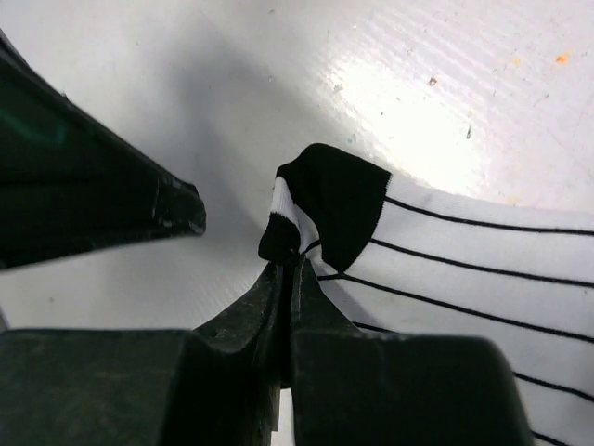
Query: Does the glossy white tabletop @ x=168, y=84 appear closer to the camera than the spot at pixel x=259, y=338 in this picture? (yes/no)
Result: no
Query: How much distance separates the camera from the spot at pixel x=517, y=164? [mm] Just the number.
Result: 132
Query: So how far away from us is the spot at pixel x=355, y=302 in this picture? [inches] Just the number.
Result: 6
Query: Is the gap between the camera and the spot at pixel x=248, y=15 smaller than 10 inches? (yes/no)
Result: yes
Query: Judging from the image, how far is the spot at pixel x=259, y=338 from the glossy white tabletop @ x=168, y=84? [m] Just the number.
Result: 0.18
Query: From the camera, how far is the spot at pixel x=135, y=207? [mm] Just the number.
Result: 117
